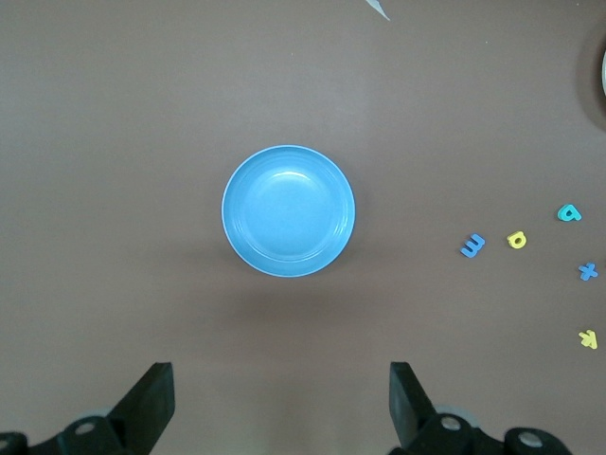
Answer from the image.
How far is it from point column 497, row 401 over to point column 249, row 322? Give it in millimetres. No need to be exact.
~454 mm
How far is it from point column 156, row 190 over to point column 129, row 377? Give it in millimetres. No need to be exact.
~321 mm
How far is it from point column 442, row 297 over to point column 198, row 188? Give it in millimetres. No need to be exact.
~428 mm
